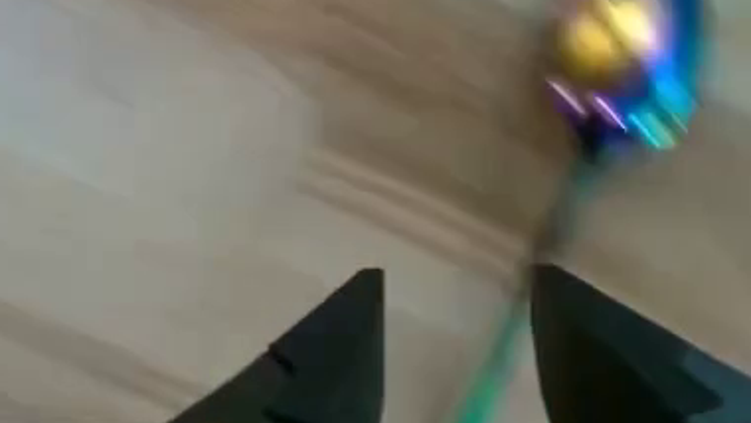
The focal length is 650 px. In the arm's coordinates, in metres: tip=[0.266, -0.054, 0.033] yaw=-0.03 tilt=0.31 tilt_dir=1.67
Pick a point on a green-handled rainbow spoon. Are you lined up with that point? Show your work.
Green-handled rainbow spoon: at (623, 46)
Spot straight below the gripper: (450, 248)
Gap right in the picture ≈ 0.039 m
Gap up in the picture ≈ 0.048 m
Picture right, in the arm's axes = (cos(yaw), sin(yaw)) = (cos(-0.03), sin(-0.03)) = (1.000, -0.030)
Picture up, in the arm's axes = (-sin(yaw), cos(yaw)) = (0.030, 1.000)
Move = gap right × picture right + gap up × picture up = 0.039 × (1.000, -0.030) + 0.048 × (0.030, 1.000) = (0.040, 0.047) m
Goal = tip + move = (0.266, -0.054) + (0.040, 0.047) = (0.306, -0.007) m
Distance to move = √(0.040² + 0.047²) = 0.062 m
Lined up (within 0.02 m)? 0.062 ≥ 0.02, so no
